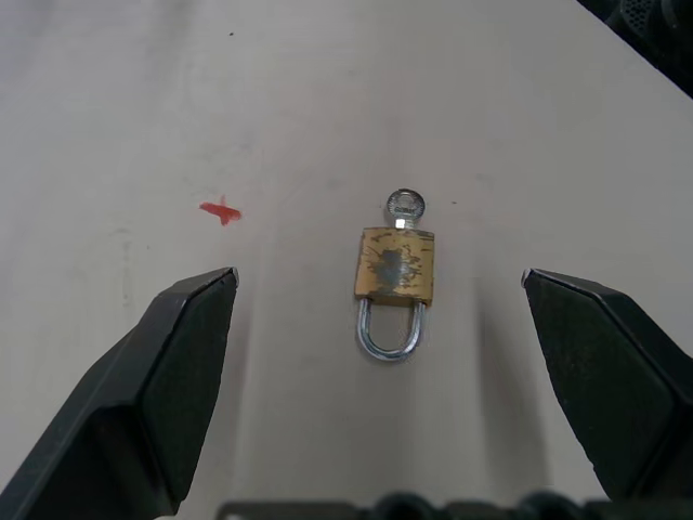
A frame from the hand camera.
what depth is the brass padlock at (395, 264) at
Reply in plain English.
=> The distance from the camera to the brass padlock at (395, 264) is 4.8 inches.
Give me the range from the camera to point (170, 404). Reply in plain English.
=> The distance from the camera to point (170, 404) is 2.6 inches.
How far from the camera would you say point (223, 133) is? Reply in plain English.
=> The camera sees point (223, 133) at a depth of 6.3 inches.
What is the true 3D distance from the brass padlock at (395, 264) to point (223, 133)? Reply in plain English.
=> The estimated distance from point (223, 133) to the brass padlock at (395, 264) is 3.4 inches.
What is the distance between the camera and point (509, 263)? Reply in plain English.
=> The distance from the camera to point (509, 263) comes out to 5.2 inches.
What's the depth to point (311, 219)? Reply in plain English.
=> In camera coordinates, point (311, 219) has a depth of 5.6 inches.
